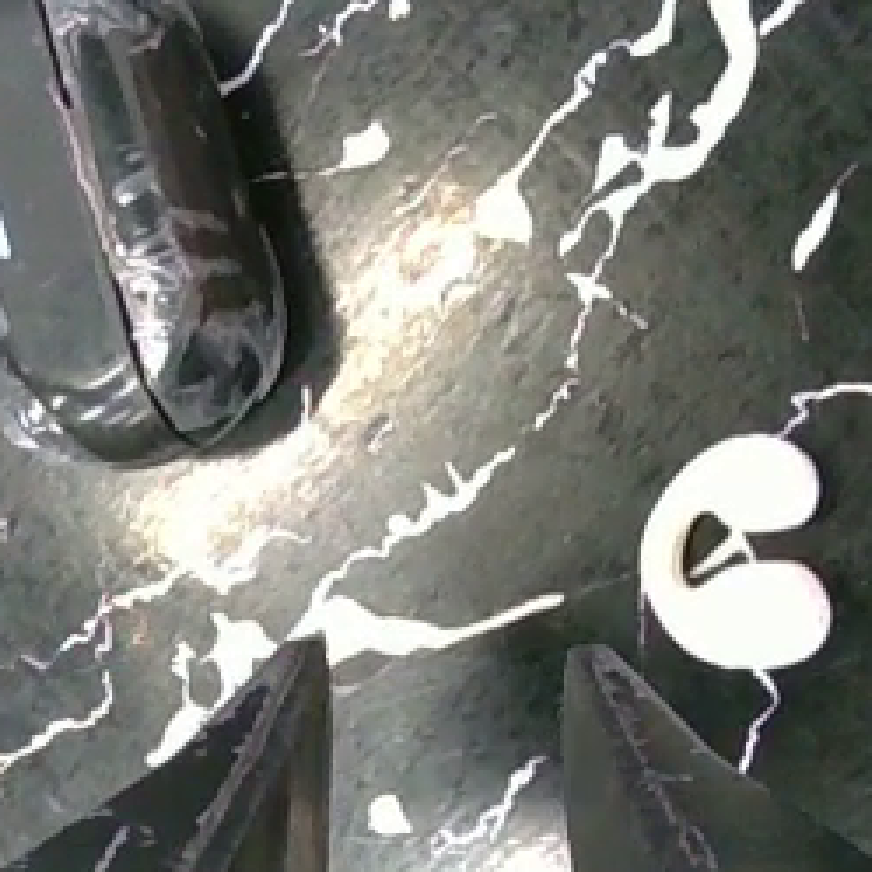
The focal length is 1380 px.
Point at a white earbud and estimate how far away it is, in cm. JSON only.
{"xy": [761, 614], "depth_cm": 16.5}
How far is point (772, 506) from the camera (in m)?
0.168
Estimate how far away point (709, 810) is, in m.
0.095
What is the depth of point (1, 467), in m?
0.200
